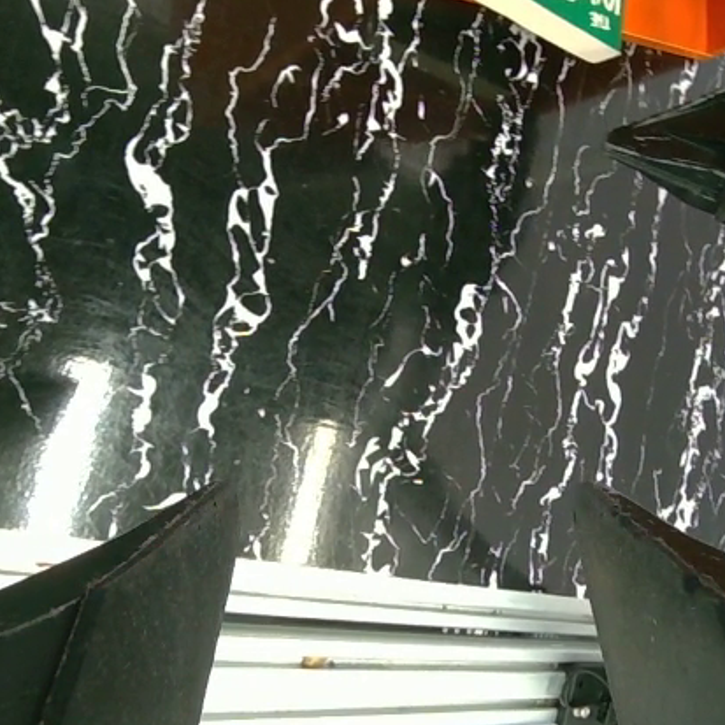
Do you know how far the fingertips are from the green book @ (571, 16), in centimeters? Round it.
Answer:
It's 39 cm.
